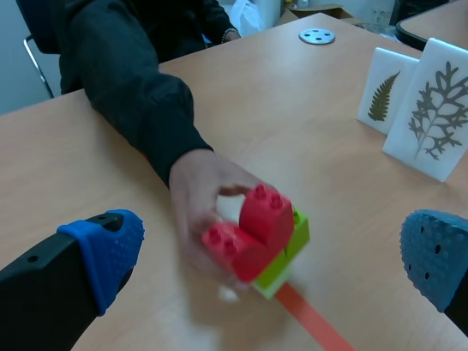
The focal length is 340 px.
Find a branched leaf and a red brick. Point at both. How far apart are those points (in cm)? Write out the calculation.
Branched leaf: at (441, 111), depth ≈ 37.3 cm
Red brick: at (255, 231), depth ≈ 23.6 cm
Gap across the image ≈ 24.7 cm
Depth gap = 37.3 − 23.6 = 13.7 cm
Total distance = √(gap across the image² + depth gap²) = √(24.7² + 13.7²) = 28.2 cm
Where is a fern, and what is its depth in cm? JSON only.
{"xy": [384, 96], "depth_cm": 45.3}
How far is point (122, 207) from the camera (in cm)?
38.3
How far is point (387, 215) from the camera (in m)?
0.376
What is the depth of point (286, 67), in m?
0.583
